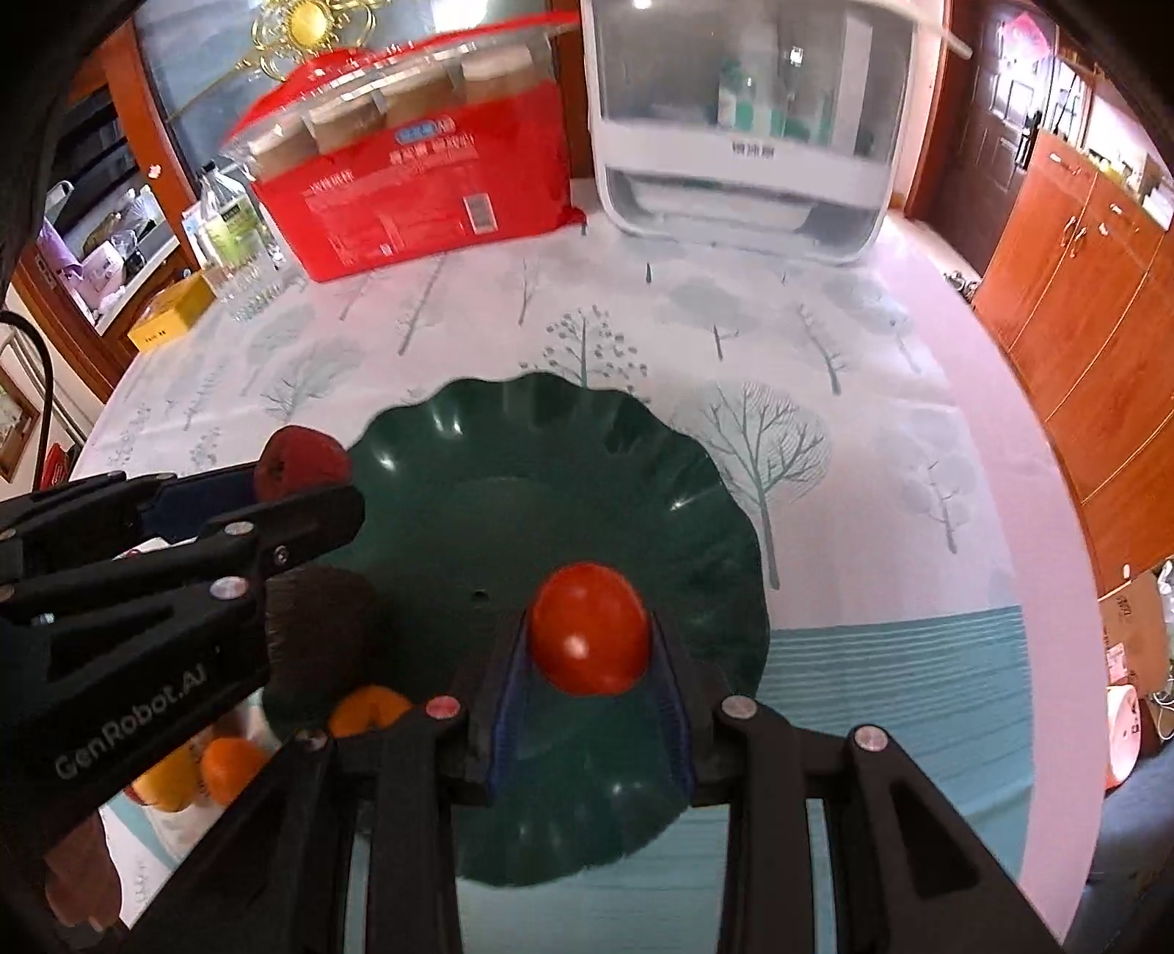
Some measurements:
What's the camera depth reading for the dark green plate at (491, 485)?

I'd say 8.8 inches.

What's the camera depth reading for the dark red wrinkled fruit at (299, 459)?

I'd say 4.4 inches.

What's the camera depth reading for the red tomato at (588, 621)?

I'd say 4.2 inches.

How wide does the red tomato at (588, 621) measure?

Roughly 1.2 inches.

